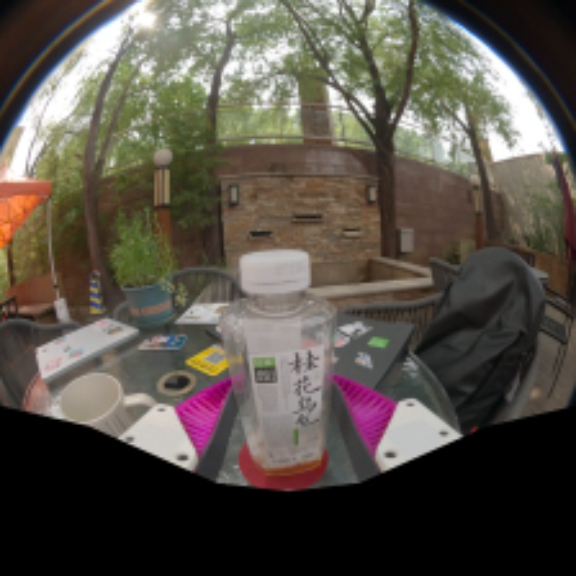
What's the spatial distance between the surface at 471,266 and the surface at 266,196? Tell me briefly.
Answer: Looks like 3.26 m.
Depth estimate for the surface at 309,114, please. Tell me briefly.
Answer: Estimated at 2.88 m.
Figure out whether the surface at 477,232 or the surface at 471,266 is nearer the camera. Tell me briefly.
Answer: the surface at 471,266
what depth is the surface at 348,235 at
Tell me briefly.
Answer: About 3.54 m from the camera.
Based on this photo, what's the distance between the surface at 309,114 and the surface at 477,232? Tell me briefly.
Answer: ~4.34 m
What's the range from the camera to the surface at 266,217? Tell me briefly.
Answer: About 3.34 m from the camera.
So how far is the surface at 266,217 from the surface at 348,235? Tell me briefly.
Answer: About 1.36 m.
